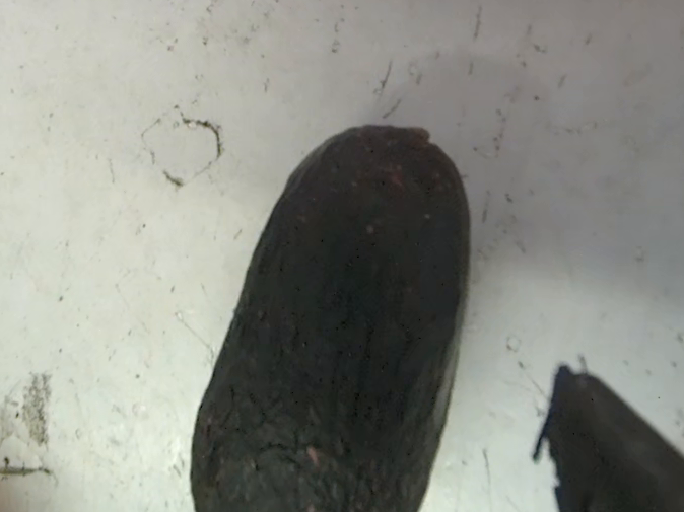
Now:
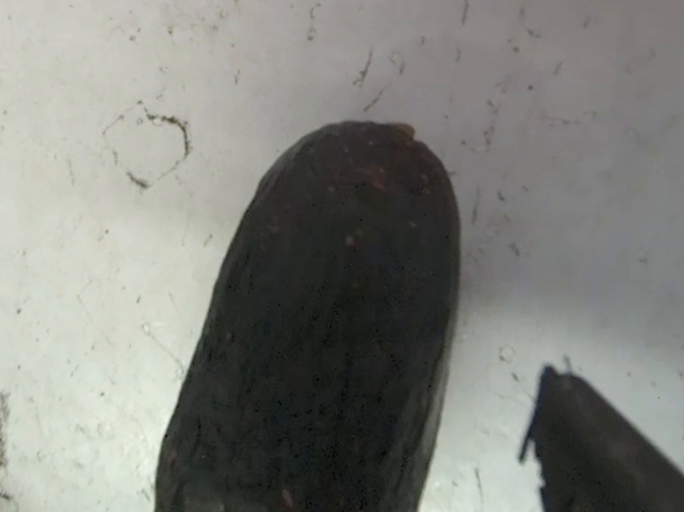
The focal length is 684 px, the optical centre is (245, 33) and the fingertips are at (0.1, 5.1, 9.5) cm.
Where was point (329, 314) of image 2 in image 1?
[350, 295]
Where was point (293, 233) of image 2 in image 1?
[319, 223]
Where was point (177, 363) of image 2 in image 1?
[207, 347]
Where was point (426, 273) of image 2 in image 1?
[440, 262]
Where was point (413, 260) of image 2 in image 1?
[428, 249]
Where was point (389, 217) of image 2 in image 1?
[406, 210]
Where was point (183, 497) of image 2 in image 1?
[217, 457]
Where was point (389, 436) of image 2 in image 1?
[404, 404]
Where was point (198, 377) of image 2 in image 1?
[231, 351]
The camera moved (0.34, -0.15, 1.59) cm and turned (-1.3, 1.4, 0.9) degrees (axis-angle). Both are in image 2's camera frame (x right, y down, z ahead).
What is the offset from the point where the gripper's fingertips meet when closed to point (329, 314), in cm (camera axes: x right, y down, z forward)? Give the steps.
In image 1: (350, 295)
Lens distortion: small
With the camera's turn undone = (350, 295) rotated by (1.3, -1.4, -0.9) degrees = (336, 275)
Parallax in y = 275 - 314 = -39 px
Pixels from centre = 275 - 33 = 242 px
Depth = (focal length * move down - pixels from centre * move ahead) / parallax = (684 * (-0.15) - 242 * 1.59) / (-39) = (-102.6 - 384.78) / (-39) = -487.38 / (-39) = 12.5 cm
Right of the camera: about 1.5 cm
Down from the camera: about 4.8 cm
From the fingertips = (right, down, depth) - fingertips = (1.5, 4.8, 12.5) - (0.1, 5.1, 9.5) = (1.4, -0.3, 3.0) cm
Between the fingers? no
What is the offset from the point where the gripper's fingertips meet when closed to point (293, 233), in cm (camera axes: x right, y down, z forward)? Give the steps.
In image 1: (319, 223)
Lens distortion: small
With the camera's turn undone = (319, 223) rotated by (1.3, -1.4, -0.9) degrees = (305, 205)
Parallax in y = 205 - 233 = -28 px
Pixels from centre = 205 - 33 = 172 px
Depth = (focal length * move down - pixels from centre * move ahead) / parallax = (684 * (-0.15) - 172 * 1.59) / (-28) = (-102.6 - 273.48) / (-28) = -376.08 / (-28) = 13.4 cm
Right of the camera: about 1.0 cm
Down from the camera: about 3.7 cm
From the fingertips = (right, down, depth) - fingertips = (1.0, 3.7, 13.4) - (0.1, 5.1, 9.5) = (0.9, -1.4, 3.9) cm
Between the fingers? no
